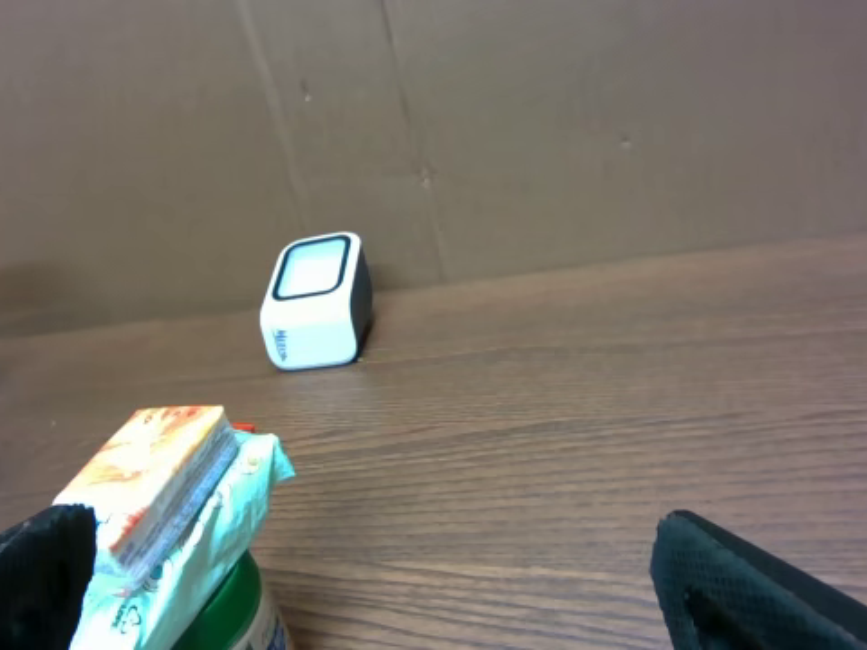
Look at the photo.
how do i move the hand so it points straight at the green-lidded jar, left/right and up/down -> 0.055 metres left and 0.135 metres down
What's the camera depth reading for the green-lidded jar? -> 0.232 metres
